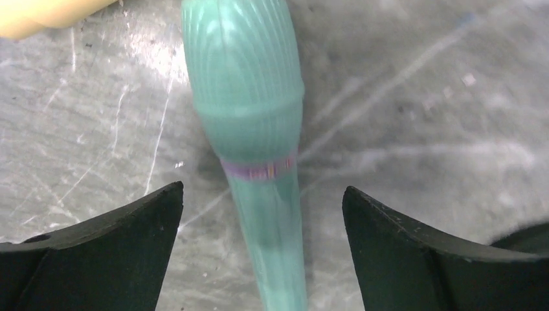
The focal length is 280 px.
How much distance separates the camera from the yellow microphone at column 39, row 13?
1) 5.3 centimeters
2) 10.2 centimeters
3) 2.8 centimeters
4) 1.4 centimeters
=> 2
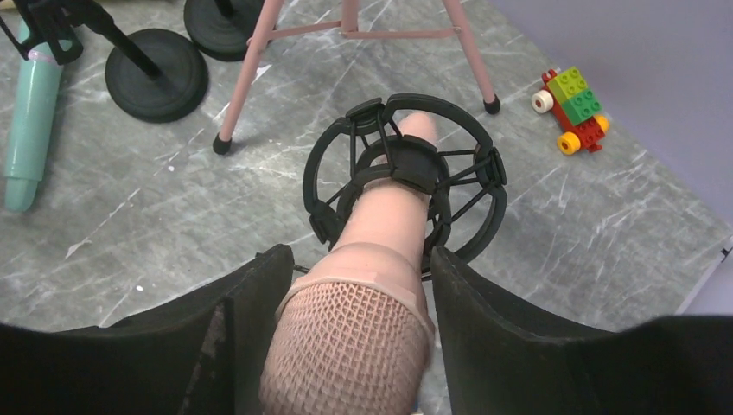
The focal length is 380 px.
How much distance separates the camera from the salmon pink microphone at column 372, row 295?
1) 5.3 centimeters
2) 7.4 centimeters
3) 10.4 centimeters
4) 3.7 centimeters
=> 3
